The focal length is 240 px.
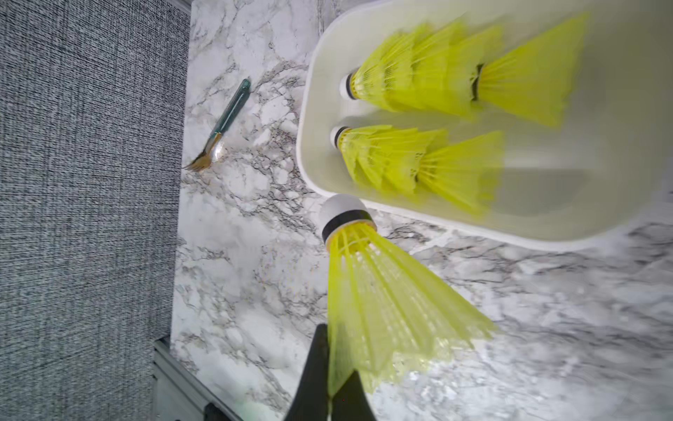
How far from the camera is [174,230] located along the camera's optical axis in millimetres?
561

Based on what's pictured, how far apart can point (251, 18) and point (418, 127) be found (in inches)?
13.54

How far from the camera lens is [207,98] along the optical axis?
1.484ft

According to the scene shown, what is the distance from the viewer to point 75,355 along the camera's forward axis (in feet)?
1.442

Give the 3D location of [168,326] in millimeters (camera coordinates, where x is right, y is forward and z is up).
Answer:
(-385, 569, -275)

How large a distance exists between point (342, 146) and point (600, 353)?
25.8 cm

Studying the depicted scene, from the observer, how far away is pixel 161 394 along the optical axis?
0.515 m

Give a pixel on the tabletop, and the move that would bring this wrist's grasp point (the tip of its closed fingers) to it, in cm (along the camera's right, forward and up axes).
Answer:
[255, 255], offset (-11.6, 27.6, -2.4)

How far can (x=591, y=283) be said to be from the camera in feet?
0.576

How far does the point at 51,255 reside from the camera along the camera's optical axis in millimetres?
402

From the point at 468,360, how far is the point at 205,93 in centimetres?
55.3

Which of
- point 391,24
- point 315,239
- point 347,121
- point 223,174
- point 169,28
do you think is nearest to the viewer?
point 391,24

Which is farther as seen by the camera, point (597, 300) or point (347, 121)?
point (347, 121)

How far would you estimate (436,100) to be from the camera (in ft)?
0.651

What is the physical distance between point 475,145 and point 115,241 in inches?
24.61

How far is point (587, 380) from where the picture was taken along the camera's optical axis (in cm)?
17.5

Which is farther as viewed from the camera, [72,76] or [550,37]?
[72,76]

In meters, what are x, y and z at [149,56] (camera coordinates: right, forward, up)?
(-0.371, 0.490, 0.288)

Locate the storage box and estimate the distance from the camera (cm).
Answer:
(305,120), 24.1 cm
